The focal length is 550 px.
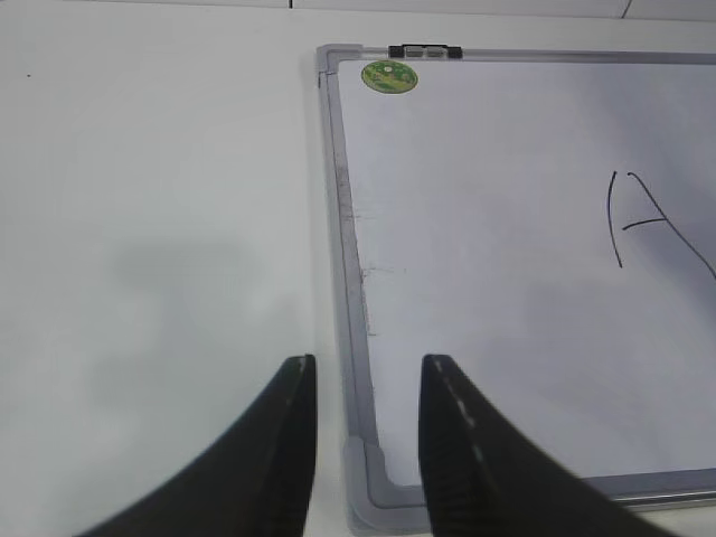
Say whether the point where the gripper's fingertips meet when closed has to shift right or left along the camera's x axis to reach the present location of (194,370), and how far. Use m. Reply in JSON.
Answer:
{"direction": "left", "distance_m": 0.102}

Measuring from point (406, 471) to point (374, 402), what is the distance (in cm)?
4.3

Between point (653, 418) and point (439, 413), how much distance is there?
0.989ft

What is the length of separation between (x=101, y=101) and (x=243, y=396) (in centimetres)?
31.6

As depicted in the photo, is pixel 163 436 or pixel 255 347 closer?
pixel 163 436

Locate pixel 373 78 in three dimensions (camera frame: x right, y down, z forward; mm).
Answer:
(14, -168, 540)

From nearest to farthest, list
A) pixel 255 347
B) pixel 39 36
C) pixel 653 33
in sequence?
pixel 255 347
pixel 39 36
pixel 653 33

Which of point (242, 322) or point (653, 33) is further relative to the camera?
point (653, 33)

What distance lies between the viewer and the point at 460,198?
444 mm

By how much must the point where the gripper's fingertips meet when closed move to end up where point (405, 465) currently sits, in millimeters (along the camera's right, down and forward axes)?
(24, 88, 187)

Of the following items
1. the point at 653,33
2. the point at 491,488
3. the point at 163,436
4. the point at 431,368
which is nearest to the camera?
the point at 491,488

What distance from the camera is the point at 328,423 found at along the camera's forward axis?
0.32 metres

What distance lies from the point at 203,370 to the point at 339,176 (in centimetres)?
19.4

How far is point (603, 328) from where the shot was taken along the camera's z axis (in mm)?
376

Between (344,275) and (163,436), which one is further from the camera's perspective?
(344,275)

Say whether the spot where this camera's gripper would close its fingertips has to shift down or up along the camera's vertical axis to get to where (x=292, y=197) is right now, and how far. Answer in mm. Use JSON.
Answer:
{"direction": "up", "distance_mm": 74}

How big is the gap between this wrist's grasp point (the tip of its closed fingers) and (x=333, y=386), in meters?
0.22

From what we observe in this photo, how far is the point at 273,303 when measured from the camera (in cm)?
37.2

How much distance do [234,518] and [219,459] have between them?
0.051ft

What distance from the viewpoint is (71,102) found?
48.7 cm

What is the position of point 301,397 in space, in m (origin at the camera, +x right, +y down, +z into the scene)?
(-0.010, 0.026, 0.097)

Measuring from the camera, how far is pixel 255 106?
0.51 meters

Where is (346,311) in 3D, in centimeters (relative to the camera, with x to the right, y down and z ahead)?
(-0.8, 4.1, 36.9)

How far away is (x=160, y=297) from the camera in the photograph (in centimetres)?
36.9

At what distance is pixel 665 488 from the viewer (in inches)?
12.26

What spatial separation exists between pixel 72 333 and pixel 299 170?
207 mm

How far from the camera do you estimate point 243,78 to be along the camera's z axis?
530mm
